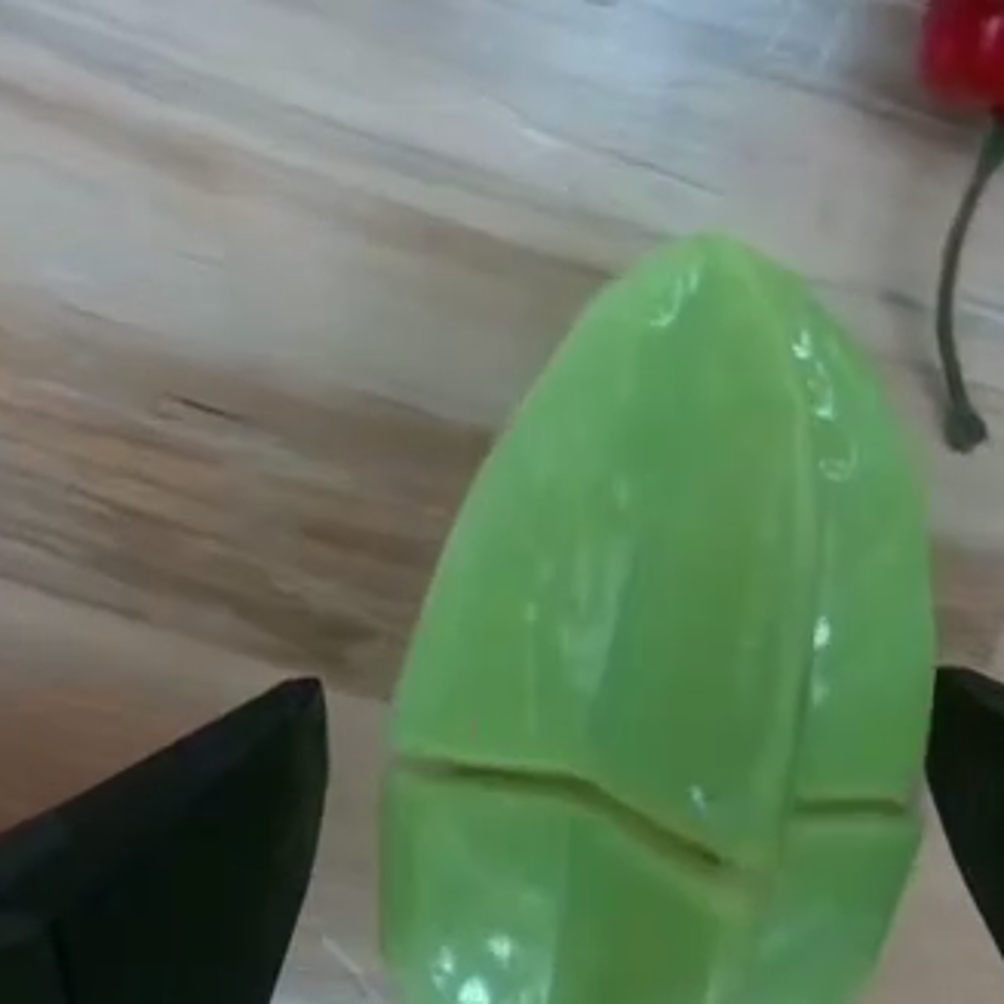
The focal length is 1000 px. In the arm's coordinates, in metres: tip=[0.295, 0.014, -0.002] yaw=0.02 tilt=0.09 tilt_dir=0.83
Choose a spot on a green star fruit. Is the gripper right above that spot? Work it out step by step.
Green star fruit: pixel (658, 658)
Spot straight below the gripper: (621, 717)
Gap right in the picture ≈ -0.001 m
Gap up in the picture ≈ 0.016 m
Picture right, in the arm's axes = (cos(yaw), sin(yaw)) = (cos(0.02), sin(0.02)) = (1.000, 0.020)
Picture up, in the arm's axes = (-sin(yaw), cos(yaw)) = (-0.020, 1.000)
Move = gap right * picture right + gap up * picture up = -0.001 * (1.000, 0.020) + 0.016 * (-0.020, 1.000) = (-0.001, 0.016) m
Target = tip + move = (0.295, 0.014) + (-0.001, 0.016) = (0.294, 0.030) m
Length of the move = sqrt((-0.001)^2 + 0.016^2) = 0.016 m
Lined up (within 0.02 m)? 0.016 < 0.02, so yes
